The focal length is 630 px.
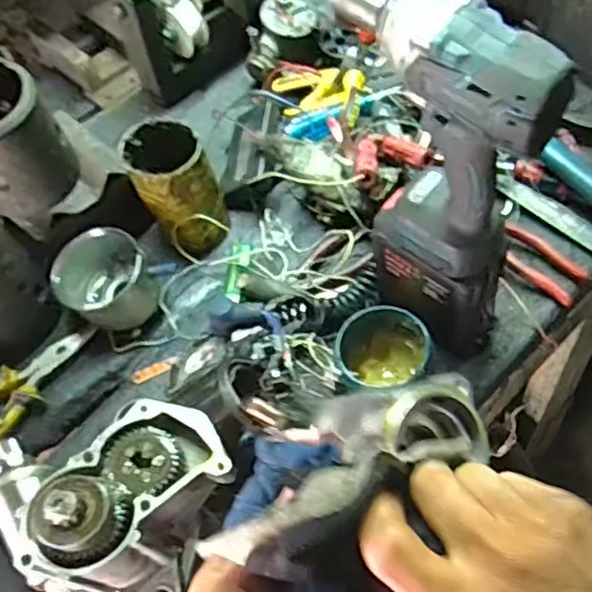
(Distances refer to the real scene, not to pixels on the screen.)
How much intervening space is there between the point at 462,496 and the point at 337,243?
1.656 ft

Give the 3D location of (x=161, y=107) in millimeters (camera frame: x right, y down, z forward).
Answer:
(-147, -215, 900)

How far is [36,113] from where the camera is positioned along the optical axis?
0.566 m

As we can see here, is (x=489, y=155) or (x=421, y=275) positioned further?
(x=421, y=275)

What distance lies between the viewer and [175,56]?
2.852ft

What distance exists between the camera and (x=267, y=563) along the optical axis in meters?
0.238

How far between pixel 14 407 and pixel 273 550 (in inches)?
19.63

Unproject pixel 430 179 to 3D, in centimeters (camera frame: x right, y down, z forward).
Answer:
(12.0, -9.4, 55.8)

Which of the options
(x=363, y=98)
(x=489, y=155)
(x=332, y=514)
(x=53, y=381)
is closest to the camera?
(x=332, y=514)

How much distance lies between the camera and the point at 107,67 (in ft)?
3.740

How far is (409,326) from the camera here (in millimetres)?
585

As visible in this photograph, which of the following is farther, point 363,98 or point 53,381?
point 363,98

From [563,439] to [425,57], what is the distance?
1.280 m

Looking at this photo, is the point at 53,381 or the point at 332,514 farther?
the point at 53,381

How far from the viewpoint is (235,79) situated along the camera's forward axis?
2.947 ft

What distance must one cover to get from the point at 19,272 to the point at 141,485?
335mm

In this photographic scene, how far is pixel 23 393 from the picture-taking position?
672 millimetres

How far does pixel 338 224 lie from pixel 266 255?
8.7 centimetres

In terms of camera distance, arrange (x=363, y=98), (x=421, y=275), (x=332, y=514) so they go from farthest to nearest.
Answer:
1. (x=363, y=98)
2. (x=421, y=275)
3. (x=332, y=514)

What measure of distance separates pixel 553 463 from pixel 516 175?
3.193 ft

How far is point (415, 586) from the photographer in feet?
0.718

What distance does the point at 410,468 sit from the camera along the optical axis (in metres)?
0.255

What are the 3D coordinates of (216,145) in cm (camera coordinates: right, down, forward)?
(-8.4, -17.2, 88.3)
